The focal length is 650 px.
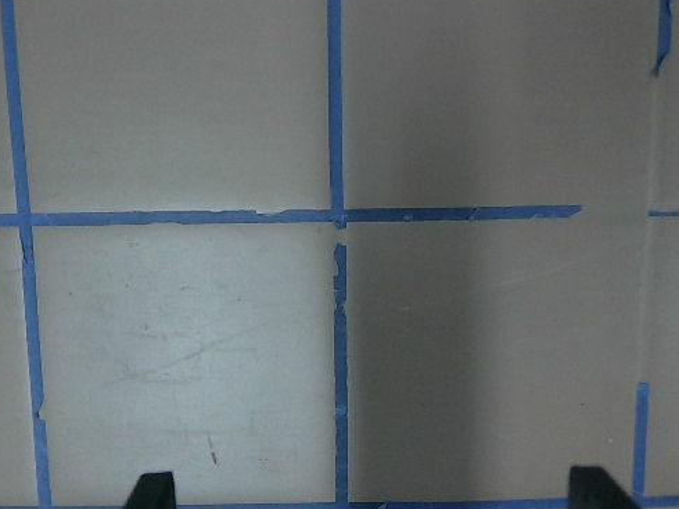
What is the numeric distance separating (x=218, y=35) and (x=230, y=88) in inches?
1.50

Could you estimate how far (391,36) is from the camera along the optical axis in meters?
0.47

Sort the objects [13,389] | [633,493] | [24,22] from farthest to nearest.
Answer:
[633,493], [13,389], [24,22]

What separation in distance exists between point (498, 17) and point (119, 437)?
43.3 cm

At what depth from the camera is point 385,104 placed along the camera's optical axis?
0.48 metres

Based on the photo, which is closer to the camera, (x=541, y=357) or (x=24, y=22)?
(x=24, y=22)

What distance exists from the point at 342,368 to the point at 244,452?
106 mm

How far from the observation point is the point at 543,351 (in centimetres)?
51.6

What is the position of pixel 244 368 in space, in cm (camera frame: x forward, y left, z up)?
(50.9, 7.5, -8.9)

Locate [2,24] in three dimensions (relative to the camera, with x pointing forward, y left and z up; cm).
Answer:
(45.8, 24.3, 16.6)

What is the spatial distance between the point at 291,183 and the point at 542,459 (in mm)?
301

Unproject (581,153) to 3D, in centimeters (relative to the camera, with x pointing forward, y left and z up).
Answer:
(49.0, -18.1, 7.6)

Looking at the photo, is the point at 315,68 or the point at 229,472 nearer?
the point at 315,68

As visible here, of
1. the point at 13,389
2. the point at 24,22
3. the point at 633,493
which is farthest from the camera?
the point at 633,493

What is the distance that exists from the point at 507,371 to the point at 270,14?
12.84 inches

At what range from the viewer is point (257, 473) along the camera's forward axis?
0.52 metres

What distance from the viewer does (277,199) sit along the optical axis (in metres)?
0.49

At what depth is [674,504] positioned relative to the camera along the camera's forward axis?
543 millimetres

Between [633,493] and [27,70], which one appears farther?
[633,493]

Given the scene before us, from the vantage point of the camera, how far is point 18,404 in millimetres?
508

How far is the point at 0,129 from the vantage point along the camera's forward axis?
47.1 centimetres

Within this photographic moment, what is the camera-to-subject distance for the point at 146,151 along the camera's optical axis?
478 mm

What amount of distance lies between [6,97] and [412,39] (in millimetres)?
300
